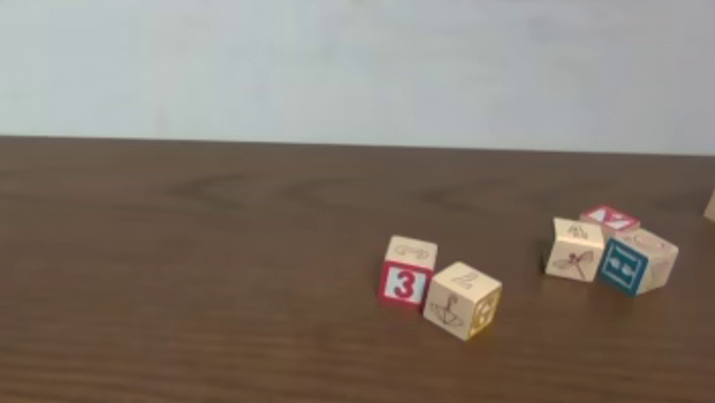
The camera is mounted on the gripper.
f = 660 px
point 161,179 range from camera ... 0.510 m.
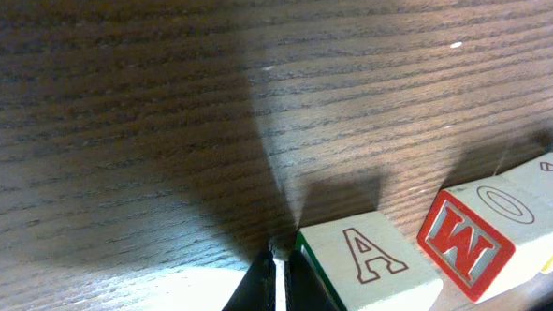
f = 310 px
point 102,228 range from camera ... 0.066 m.
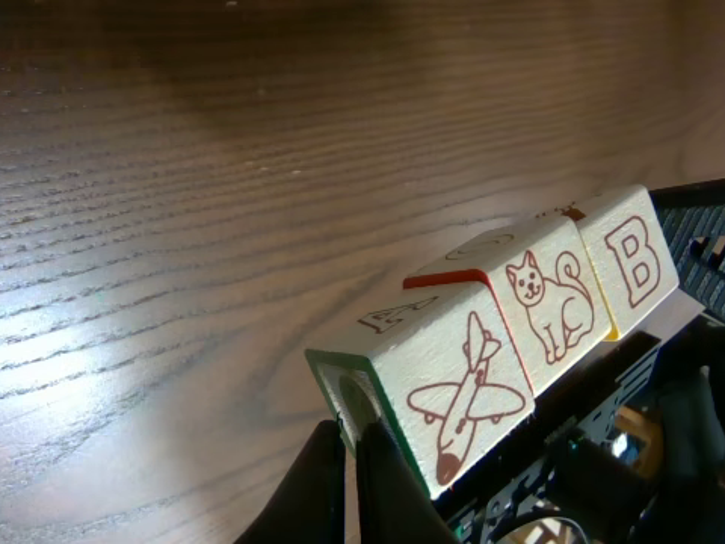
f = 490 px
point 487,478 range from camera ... 0.363 m.
